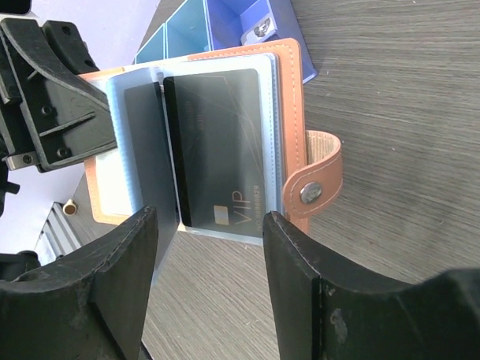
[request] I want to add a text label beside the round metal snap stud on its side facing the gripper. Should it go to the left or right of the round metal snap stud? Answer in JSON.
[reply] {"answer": "left"}
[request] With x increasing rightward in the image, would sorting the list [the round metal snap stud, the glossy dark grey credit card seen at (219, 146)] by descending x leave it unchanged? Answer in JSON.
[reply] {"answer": "yes"}
